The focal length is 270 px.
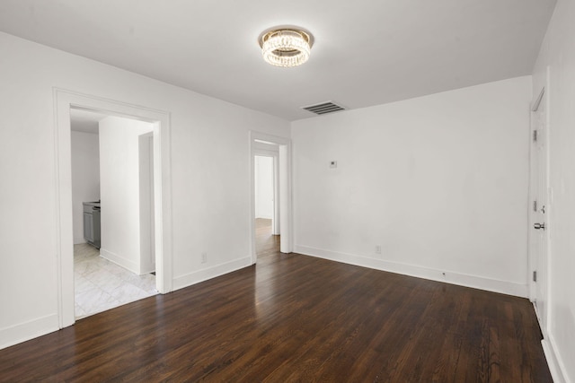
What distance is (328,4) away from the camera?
6.23 feet

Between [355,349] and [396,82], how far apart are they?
297 cm

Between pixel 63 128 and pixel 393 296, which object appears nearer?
pixel 63 128

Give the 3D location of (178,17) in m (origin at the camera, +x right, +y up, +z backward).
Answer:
(-0.82, 1.31, -2.06)

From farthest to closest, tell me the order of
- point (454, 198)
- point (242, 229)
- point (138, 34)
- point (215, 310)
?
point (242, 229) → point (454, 198) → point (215, 310) → point (138, 34)

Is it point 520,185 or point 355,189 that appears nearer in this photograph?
point 520,185

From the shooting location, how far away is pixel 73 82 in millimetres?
2670

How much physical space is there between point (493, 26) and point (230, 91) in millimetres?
2867

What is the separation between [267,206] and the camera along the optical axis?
10172 mm

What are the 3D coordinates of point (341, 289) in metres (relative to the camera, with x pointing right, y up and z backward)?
(0.70, -1.27, -3.56)

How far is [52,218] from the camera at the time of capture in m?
2.56

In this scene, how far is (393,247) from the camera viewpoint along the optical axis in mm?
4242

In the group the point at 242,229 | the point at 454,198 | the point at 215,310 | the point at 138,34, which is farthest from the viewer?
the point at 242,229

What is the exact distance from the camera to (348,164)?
186 inches

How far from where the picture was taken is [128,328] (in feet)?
8.48

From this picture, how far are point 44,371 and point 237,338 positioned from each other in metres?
1.39

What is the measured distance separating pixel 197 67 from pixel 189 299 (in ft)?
8.65

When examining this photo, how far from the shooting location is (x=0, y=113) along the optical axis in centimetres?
227

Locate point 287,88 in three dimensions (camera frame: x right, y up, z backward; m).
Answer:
(0.01, 1.35, -3.59)

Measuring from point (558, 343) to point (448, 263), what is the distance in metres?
1.90

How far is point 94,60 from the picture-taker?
279cm

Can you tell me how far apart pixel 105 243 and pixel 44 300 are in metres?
2.71

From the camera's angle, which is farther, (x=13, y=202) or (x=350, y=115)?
(x=350, y=115)
